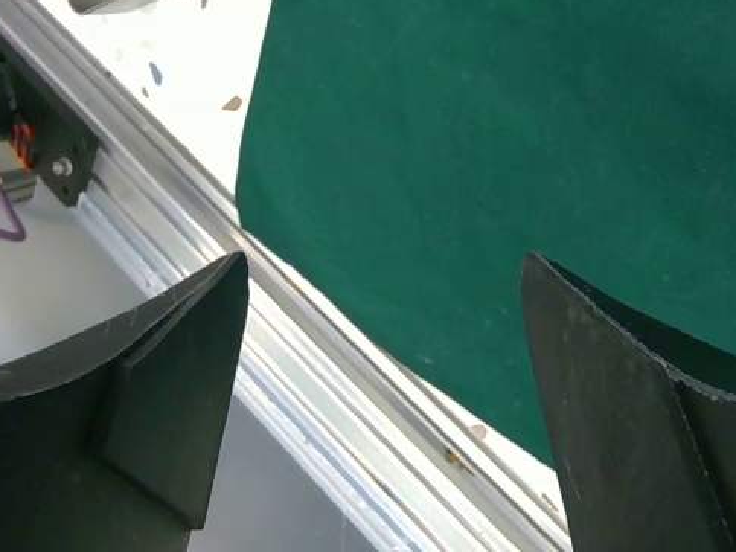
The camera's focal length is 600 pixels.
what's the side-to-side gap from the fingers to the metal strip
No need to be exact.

Left by 1 cm

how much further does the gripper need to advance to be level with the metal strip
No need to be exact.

About 3 cm

